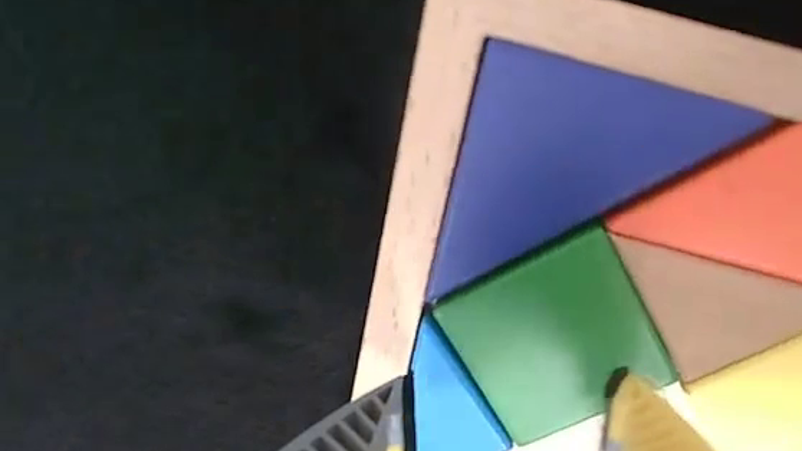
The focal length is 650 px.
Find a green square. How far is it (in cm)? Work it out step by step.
Position in the image: (541, 333)
Edge pixels: (477, 381), (640, 299)
Size in pixels = √((640 − 477)² + (381 − 299)²) = 182 px
Real size ≈ 3.5 cm
Depth = focal length × real size ÷ size in pixels = 650 × 3.5 ÷ 182 = 12.5 cm
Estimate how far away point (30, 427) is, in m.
0.150
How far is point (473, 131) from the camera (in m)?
0.113
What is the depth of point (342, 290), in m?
0.131
